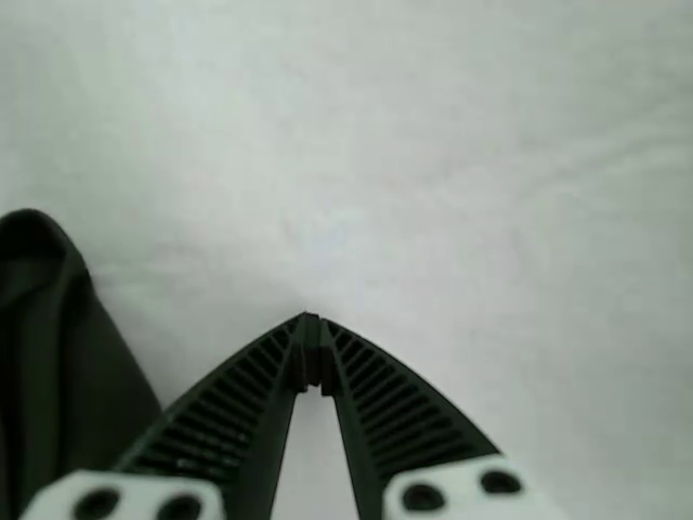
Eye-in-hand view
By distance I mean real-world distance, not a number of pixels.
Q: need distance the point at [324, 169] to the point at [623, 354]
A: approx. 9.9cm
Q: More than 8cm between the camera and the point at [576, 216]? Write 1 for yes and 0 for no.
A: 1
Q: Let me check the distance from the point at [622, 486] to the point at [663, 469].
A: approx. 1.3cm
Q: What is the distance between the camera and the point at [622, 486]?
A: approx. 14.3cm
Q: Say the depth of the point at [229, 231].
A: approx. 14.4cm
